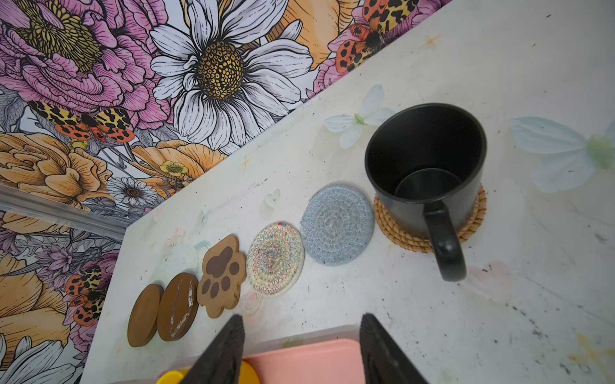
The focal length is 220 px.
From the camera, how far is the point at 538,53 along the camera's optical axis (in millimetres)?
239

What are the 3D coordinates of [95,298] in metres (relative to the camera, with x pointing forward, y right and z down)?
(0.627, -0.602, 0.258)

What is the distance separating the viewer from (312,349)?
243mm

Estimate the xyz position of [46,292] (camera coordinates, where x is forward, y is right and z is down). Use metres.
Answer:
(0.553, -0.658, 0.213)

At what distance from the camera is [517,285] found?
181 mm

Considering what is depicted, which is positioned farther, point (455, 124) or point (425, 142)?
point (425, 142)

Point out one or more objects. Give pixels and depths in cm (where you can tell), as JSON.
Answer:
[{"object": "black mug", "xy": [426, 156], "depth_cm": 22.2}, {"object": "tan rattan coaster", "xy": [474, 213]}]

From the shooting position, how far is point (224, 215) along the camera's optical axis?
0.439 m

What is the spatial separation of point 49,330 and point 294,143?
744 millimetres

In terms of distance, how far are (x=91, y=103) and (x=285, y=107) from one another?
367 mm

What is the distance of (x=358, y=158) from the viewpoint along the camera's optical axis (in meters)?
0.315

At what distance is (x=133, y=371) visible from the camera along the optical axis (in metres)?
0.410

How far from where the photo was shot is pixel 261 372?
0.267 meters

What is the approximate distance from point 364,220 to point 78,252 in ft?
2.718

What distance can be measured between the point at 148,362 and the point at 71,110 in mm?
471

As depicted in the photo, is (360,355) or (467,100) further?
(467,100)

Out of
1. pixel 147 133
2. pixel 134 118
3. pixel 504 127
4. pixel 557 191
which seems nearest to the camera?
pixel 557 191

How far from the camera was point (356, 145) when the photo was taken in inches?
12.81
